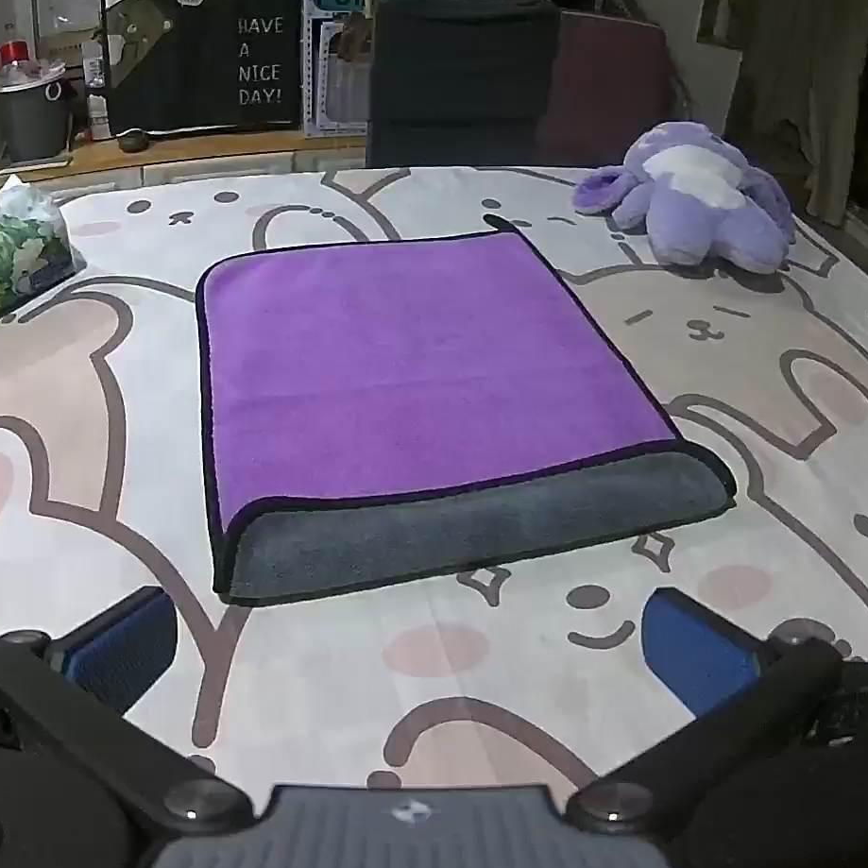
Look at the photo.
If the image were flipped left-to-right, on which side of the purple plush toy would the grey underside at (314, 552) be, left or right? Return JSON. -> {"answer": "right"}
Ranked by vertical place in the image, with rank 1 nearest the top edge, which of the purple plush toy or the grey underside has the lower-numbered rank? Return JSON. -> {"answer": "the purple plush toy"}
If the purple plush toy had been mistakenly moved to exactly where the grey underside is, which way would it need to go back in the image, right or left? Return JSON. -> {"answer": "right"}
